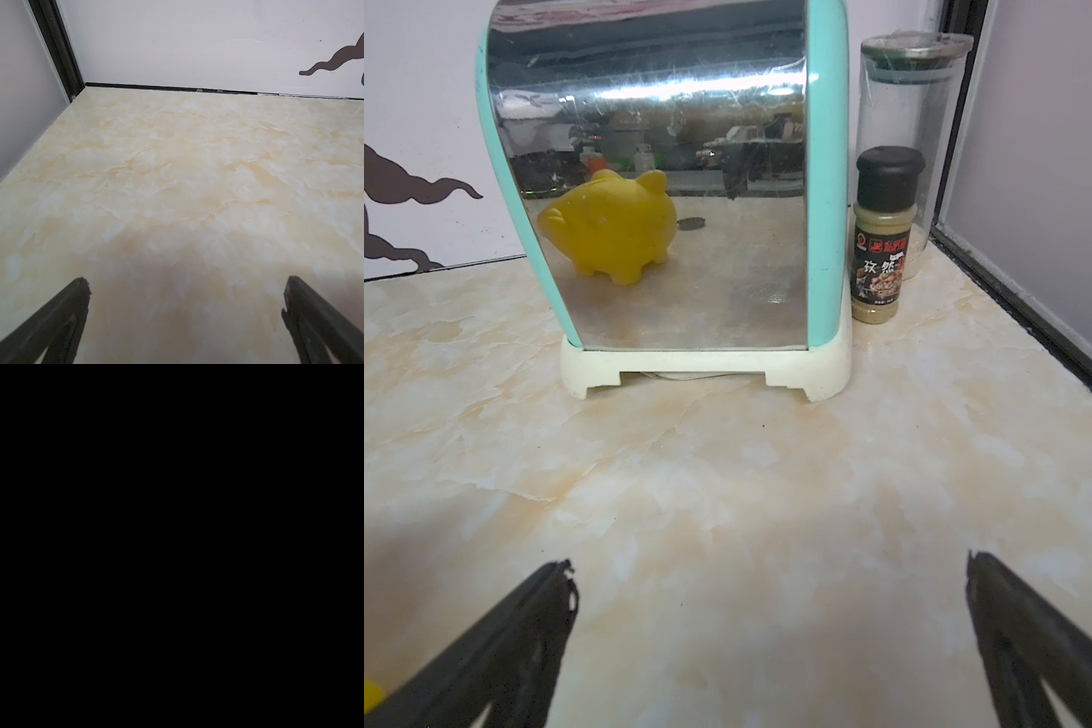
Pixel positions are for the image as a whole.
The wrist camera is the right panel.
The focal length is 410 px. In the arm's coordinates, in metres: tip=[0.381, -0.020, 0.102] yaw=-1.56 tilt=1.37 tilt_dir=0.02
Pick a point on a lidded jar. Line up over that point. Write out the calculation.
Lidded jar: pixel (913, 95)
Going straight down, the gripper lands at: (784, 704)
Offset right in the picture ≈ 0.096 m
Offset up in the picture ≈ 0.255 m
Picture right, in the arm's axes = (cos(yaw), sin(yaw)) = (cos(-1.56), sin(-1.56)) = (0.011, -1.000)
Picture up, in the arm's axes = (-sin(yaw), cos(yaw)) = (1.000, 0.011)
Move = offset right × picture right + offset up × picture up = 0.096 × (0.011, -1.000) + 0.255 × (1.000, 0.011) = (0.256, -0.093) m
Goal = tip + move = (0.381, -0.020) + (0.256, -0.093) = (0.637, -0.113) m
Length of the move = √(0.256² + (-0.093)²) = 0.272 m
Lined up already (within 0.02 m)? 0.272 ≥ 0.02, so no
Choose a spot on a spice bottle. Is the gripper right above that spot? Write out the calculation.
Spice bottle: pixel (885, 236)
Going straight down, the gripper lands at: (784, 704)
Offset right in the picture ≈ 0.075 m
Offset up in the picture ≈ 0.210 m
Picture right, in the arm's axes = (cos(yaw), sin(yaw)) = (cos(-1.56), sin(-1.56)) = (0.011, -1.000)
Picture up, in the arm's axes = (-sin(yaw), cos(yaw)) = (1.000, 0.011)
Move = offset right × picture right + offset up × picture up = 0.075 × (0.011, -1.000) + 0.210 × (1.000, 0.011) = (0.211, -0.073) m
Goal = tip + move = (0.381, -0.020) + (0.211, -0.073) = (0.592, -0.093) m
Length of the move = √(0.211² + (-0.073)²) = 0.223 m
Lined up (within 0.02 m)? 0.223 ≥ 0.02, so no
